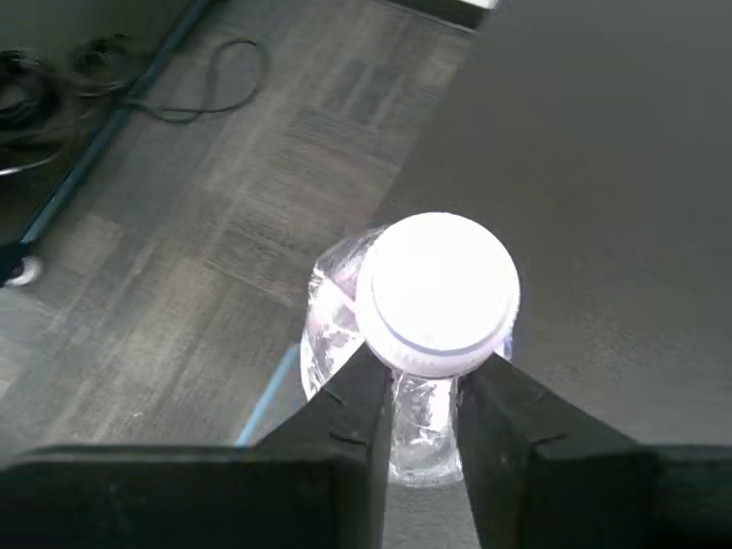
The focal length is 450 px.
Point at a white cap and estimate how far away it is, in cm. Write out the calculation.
Pixel: (438, 291)
Opposite edges: (412, 375), (461, 217)
Span in the image = sqrt((461 - 412)^2 + (375 - 217)^2) = 165 px
True span ≈ 3.0 cm
Distance from the camera = focal length * true span / span in the image = 450 * 3.0 / 165 = 8.2 cm
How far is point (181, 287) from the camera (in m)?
1.209
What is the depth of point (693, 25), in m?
0.325
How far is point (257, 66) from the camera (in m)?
1.426
